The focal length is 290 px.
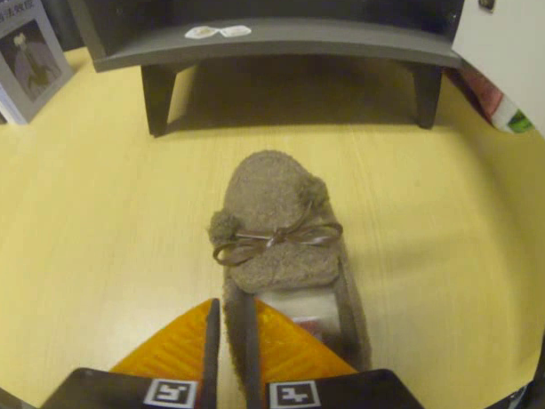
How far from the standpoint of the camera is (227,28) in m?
0.202

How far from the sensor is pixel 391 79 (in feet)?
1.170

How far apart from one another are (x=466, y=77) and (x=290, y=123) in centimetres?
31.6

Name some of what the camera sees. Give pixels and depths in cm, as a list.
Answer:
- pale wooden tabletop (41, 215): 23.0 cm
- fuzzy grey-brown slipper (276, 232): 14.3 cm
- small white sticker (211, 31): 19.9 cm

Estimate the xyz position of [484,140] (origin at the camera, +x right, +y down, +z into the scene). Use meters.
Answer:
(0.281, -0.090, 0.299)

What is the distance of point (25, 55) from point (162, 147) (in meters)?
0.330

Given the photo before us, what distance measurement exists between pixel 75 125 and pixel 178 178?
20.0 cm

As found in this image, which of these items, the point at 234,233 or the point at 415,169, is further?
the point at 415,169

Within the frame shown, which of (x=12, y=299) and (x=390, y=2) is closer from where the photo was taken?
(x=12, y=299)

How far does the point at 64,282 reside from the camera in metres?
0.196

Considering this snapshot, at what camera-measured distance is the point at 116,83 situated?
14.08 inches

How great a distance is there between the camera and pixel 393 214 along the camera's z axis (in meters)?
0.236

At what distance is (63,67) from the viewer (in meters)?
0.365

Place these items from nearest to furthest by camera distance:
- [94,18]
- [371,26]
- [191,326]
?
[191,326], [94,18], [371,26]

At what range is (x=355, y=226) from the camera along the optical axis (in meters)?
0.230

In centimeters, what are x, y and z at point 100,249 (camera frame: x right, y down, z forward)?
(-14.5, 4.6, 21.6)

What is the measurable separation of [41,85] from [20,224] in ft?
0.969

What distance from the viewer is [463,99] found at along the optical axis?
13.71 inches
